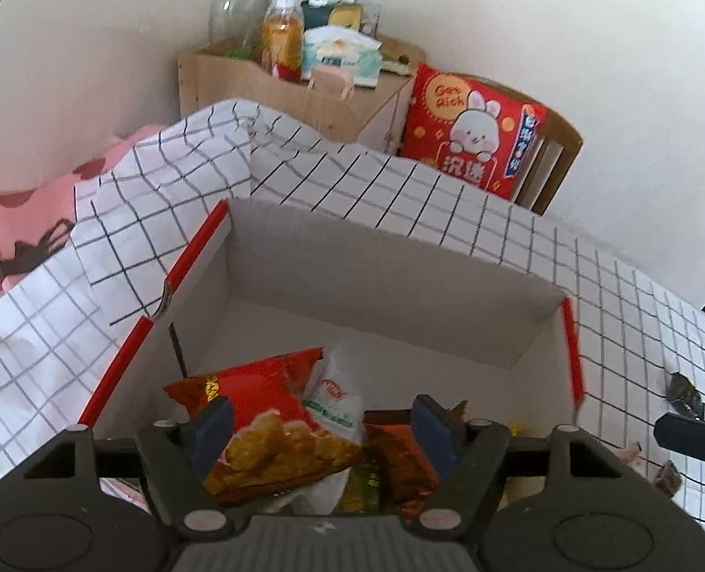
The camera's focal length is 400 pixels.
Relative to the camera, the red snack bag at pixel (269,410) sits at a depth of 186 millimeters.
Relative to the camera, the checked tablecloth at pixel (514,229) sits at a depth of 513 millimeters.
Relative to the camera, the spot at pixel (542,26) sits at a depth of 796 millimeters.
